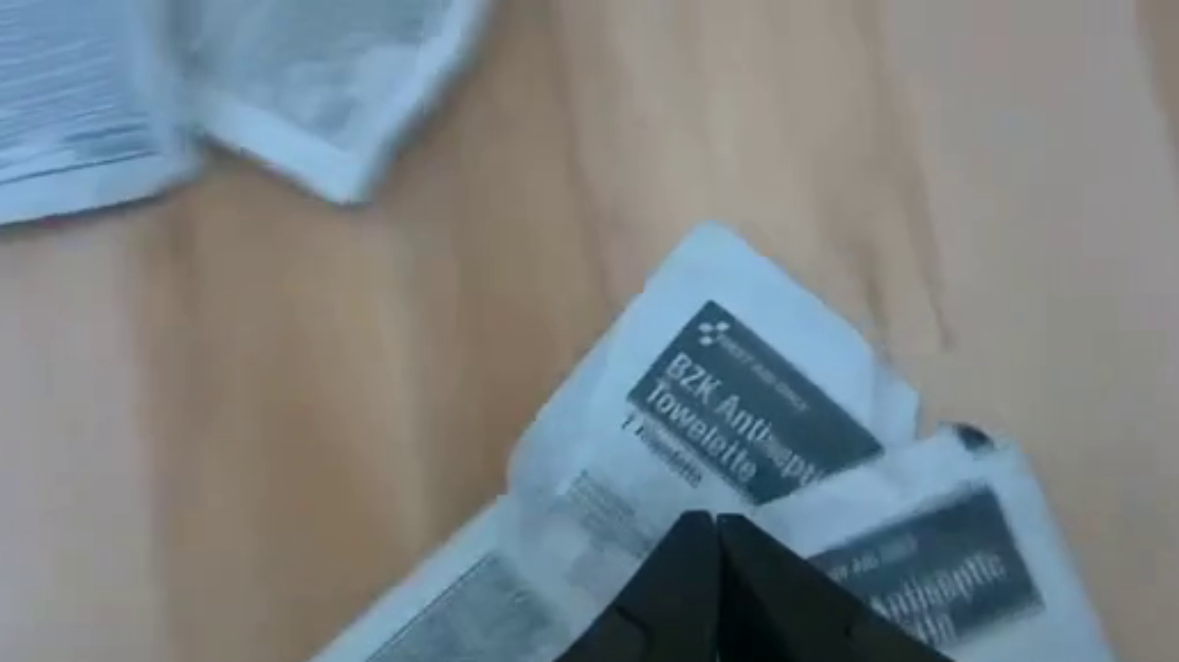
real length of the dark label @ (726,397) (inches)? 1.2 in
To grasp the dark label @ (726,397), what opening width is needed (inches)? 0.8 in
